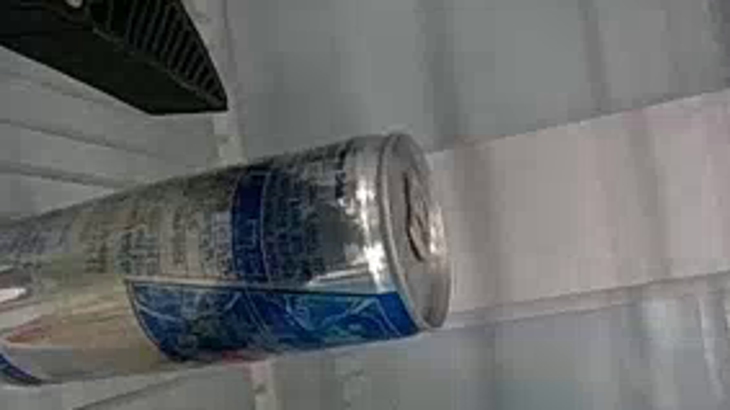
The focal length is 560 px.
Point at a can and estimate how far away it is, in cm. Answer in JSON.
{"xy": [261, 259], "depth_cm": 12.7}
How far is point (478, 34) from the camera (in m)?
0.30
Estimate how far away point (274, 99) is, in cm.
32.6
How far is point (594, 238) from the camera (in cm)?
27.1
